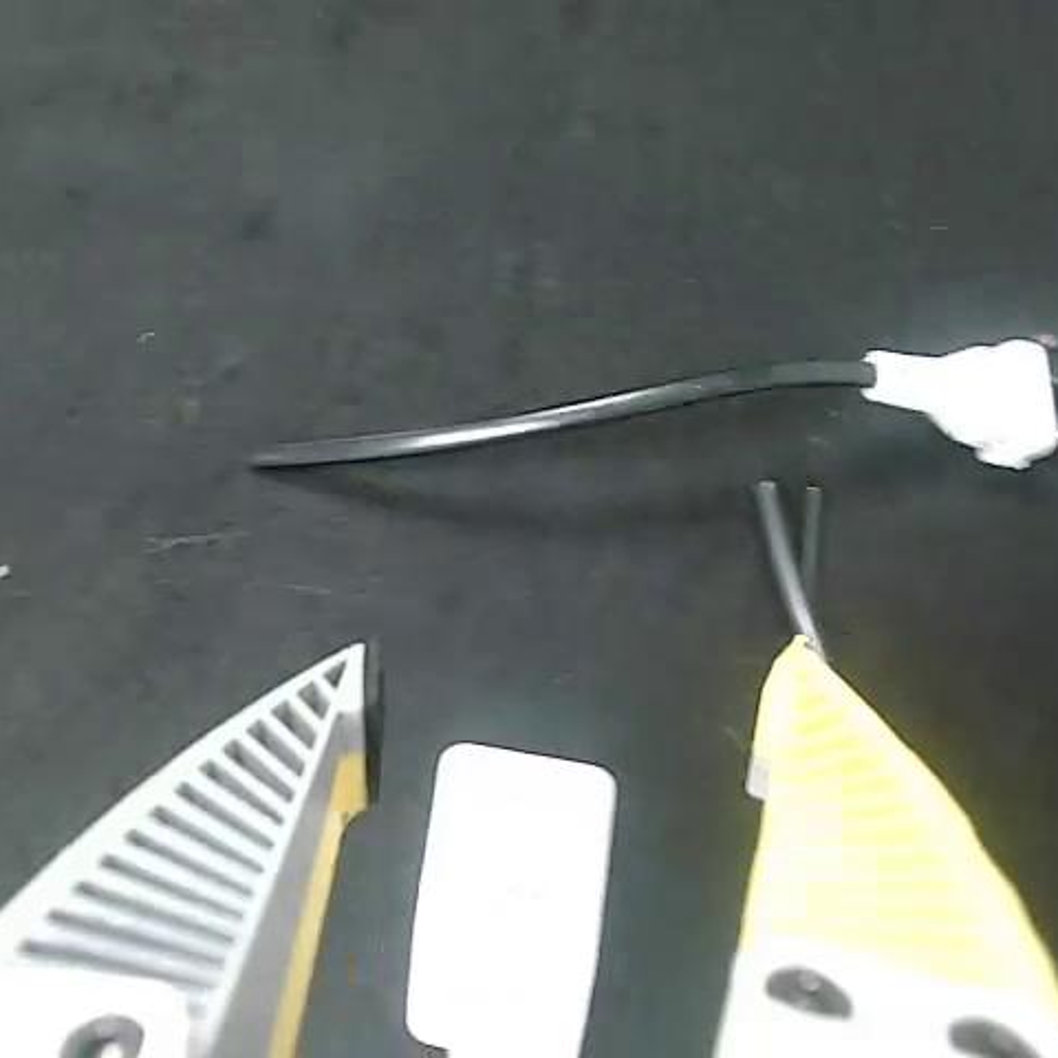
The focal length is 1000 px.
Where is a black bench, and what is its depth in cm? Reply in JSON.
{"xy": [82, 265], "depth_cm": 21.7}
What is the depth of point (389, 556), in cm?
20.1
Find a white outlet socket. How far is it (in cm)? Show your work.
Pixel: (508, 893)
Opposite edges: (418, 895), (601, 917)
Span in the image = sqrt((601 - 418)**2 + (917 - 895)**2) = 184 px
Actual span ~ 3.0 cm
Distance = focal length * actual span / span in the image = 1000 * 3.0 / 184 = 16.3 cm
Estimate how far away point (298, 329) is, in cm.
21.3
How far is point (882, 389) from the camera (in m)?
0.188
